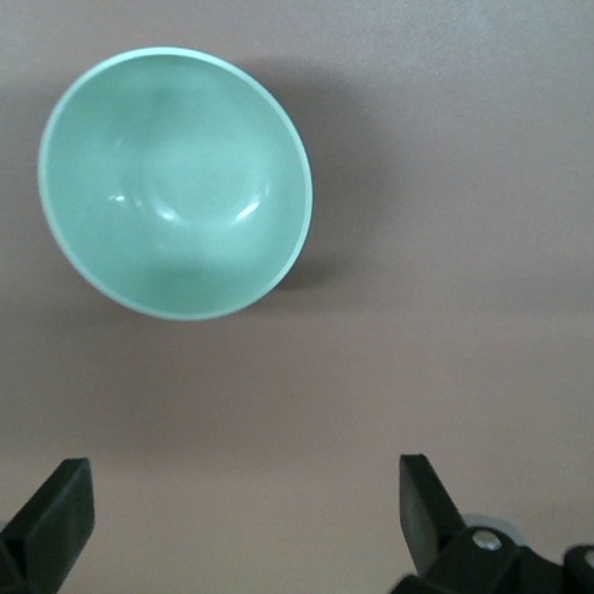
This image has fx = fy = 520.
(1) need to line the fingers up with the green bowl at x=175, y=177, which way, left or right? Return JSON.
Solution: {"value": "left"}
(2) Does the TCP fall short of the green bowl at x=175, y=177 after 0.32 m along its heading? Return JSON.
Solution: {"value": false}
